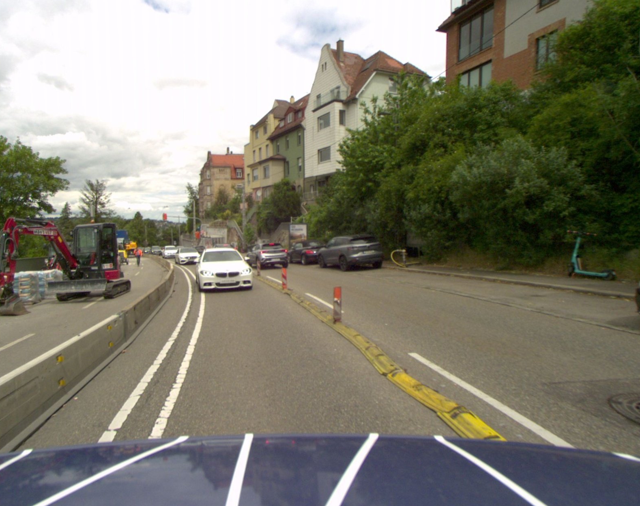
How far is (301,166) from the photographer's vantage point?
163 feet

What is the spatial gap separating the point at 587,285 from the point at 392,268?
7535 mm

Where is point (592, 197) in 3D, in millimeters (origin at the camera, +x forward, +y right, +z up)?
(10962, 6729, 1414)

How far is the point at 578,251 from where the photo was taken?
10847mm

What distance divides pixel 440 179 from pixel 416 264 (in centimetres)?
387

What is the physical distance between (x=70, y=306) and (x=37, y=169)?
14.4 meters

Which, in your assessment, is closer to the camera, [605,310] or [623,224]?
[605,310]

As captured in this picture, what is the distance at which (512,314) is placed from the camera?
8117 millimetres

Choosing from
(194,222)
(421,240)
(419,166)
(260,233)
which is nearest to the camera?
(421,240)

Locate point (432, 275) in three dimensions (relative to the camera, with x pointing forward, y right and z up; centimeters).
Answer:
(1442, 384, -82)

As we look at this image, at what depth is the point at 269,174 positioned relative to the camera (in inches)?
2094

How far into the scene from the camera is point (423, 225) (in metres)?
17.1

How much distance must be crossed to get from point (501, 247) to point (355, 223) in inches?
428

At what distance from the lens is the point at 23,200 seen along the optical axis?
19.7 m

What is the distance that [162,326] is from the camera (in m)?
7.46

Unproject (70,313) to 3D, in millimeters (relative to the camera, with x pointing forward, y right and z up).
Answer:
(8874, -6748, -1649)

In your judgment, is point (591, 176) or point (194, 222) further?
point (194, 222)

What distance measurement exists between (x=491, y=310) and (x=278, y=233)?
117ft

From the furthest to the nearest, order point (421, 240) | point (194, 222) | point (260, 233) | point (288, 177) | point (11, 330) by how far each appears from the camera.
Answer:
1. point (194, 222)
2. point (288, 177)
3. point (260, 233)
4. point (421, 240)
5. point (11, 330)

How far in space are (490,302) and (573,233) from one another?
12.7ft

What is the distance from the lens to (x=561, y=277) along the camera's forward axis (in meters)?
11.6

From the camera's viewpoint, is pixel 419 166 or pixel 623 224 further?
pixel 419 166

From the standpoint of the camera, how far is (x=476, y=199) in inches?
527
